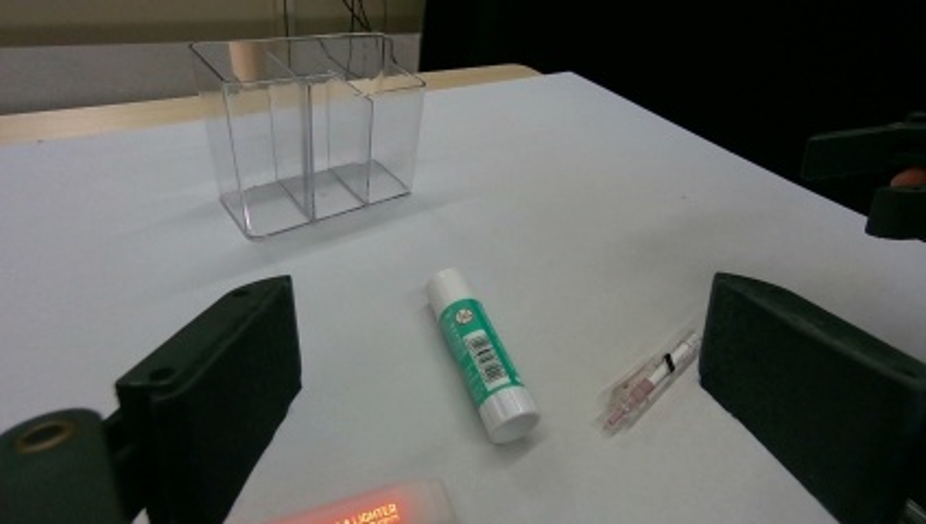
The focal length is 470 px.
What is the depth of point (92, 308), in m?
0.236
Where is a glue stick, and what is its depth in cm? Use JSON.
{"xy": [499, 396], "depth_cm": 21.1}
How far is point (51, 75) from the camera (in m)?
1.292
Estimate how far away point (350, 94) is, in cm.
27.8
